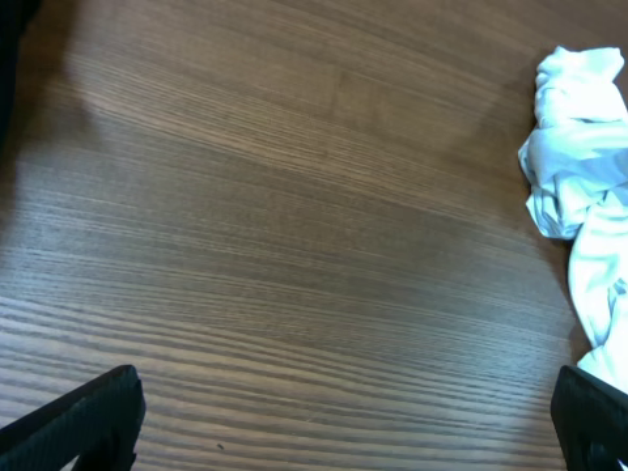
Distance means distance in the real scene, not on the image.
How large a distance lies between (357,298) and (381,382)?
6.0cm

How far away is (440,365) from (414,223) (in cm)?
11.0

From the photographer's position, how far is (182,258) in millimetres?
277

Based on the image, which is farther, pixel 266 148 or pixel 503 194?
pixel 503 194

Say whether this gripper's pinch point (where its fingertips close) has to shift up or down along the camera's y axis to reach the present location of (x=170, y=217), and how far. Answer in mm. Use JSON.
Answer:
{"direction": "up", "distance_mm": 45}

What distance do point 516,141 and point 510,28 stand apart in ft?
0.44

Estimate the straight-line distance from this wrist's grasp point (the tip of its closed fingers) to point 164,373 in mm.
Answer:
194

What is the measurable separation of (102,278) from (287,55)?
0.21 meters

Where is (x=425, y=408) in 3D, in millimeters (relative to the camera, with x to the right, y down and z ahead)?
(80, 124, 296)

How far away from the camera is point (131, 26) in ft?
1.01

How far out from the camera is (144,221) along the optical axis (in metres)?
0.28

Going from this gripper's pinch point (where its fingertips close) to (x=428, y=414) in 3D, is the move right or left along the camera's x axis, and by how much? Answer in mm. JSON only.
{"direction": "right", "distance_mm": 74}

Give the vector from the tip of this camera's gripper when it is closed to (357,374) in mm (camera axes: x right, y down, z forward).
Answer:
(23, 61, 194)

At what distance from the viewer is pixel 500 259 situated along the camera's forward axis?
34.7cm

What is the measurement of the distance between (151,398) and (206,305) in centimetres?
6.0

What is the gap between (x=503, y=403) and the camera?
31.4cm

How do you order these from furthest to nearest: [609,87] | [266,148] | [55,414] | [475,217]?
[609,87] > [475,217] > [266,148] > [55,414]

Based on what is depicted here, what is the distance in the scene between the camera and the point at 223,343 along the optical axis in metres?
0.27

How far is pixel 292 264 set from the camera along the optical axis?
296 mm

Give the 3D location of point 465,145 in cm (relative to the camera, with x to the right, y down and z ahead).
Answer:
(13.5, -8.0, 36.7)

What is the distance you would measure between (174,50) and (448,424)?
0.33 metres

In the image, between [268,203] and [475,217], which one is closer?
[268,203]

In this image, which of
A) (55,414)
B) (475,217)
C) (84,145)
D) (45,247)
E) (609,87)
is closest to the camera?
(55,414)

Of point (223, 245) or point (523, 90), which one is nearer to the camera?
point (223, 245)

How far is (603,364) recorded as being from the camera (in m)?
0.34

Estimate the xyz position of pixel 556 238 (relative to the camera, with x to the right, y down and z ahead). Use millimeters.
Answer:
(223, 3, 371)

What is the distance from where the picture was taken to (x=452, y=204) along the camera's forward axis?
34.7 centimetres
